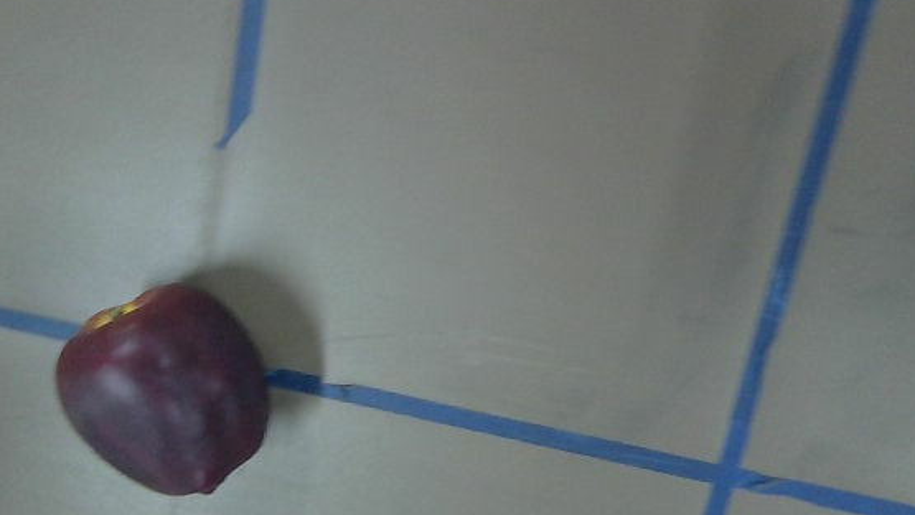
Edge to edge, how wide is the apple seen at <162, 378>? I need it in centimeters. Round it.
7 centimeters.
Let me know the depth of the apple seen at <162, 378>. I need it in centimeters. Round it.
30 centimeters.
